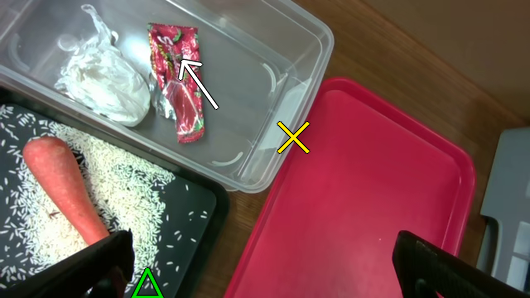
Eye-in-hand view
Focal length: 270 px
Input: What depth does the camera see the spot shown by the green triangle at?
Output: 0.289 m.
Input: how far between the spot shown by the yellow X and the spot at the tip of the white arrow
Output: 0.166 m.
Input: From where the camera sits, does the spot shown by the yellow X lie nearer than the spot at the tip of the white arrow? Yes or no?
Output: Yes.
